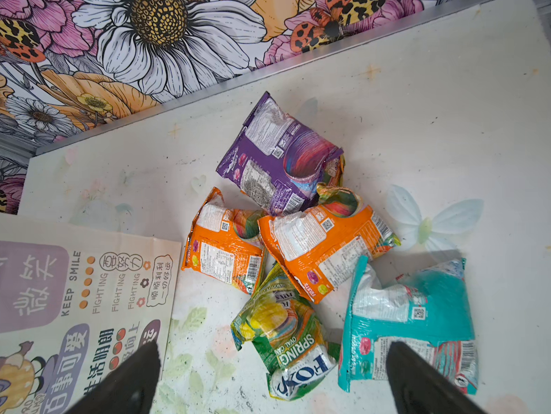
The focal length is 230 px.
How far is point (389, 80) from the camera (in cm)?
34.8
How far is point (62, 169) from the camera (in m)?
0.600
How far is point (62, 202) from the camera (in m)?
0.570
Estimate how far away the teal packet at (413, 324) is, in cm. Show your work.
Real size: about 12.6 cm
Opposite edges: (345, 323), (472, 325)
Size in pixels = sqrt((472 - 345)^2 + (325 - 323)^2) = 127 px
Depth = focal length * real size / size in pixels = 230 * 12.6 / 127 = 22.8 cm
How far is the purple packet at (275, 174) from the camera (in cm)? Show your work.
Real size: about 11.8 cm
Opposite edges: (255, 201), (310, 128)
Size in pixels = sqrt((310 - 255)^2 + (201 - 128)^2) = 91 px
Depth = focal length * real size / size in pixels = 230 * 11.8 / 91 = 29.8 cm
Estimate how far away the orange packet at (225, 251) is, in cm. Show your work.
Real size: about 10.3 cm
Opposite edges: (216, 278), (240, 210)
Size in pixels = sqrt((240 - 216)^2 + (278 - 210)^2) = 72 px
Depth = focal length * real size / size in pixels = 230 * 10.3 / 72 = 32.9 cm
